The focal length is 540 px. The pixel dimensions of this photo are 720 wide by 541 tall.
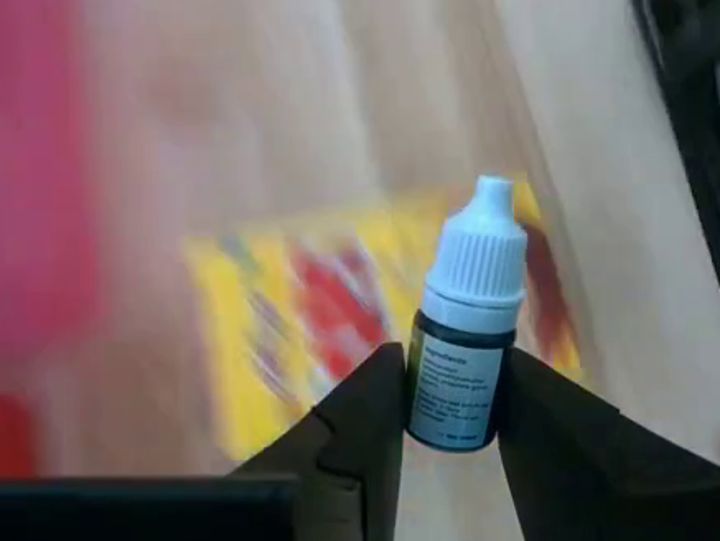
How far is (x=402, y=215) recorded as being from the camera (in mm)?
183

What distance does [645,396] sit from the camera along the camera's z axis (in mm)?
216

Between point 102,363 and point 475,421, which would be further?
point 102,363

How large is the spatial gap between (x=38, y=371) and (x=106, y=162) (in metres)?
0.087

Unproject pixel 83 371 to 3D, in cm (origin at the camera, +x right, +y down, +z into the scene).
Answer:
(-10.7, 3.9, 21.4)

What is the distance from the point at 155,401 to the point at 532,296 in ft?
0.487

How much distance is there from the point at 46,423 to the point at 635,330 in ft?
0.785

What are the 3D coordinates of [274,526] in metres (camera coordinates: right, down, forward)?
(-0.006, 0.017, 0.036)

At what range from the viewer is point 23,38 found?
0.773ft

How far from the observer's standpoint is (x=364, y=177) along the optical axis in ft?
0.751

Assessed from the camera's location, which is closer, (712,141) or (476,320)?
(476,320)

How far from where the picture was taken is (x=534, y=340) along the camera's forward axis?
0.578 ft

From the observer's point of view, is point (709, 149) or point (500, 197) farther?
point (709, 149)

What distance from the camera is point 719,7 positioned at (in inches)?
7.80

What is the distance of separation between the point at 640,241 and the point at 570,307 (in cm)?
4.5

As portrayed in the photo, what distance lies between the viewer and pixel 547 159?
0.232 m

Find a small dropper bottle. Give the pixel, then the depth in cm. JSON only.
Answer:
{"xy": [467, 327], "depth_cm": 8.8}

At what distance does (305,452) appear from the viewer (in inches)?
2.52
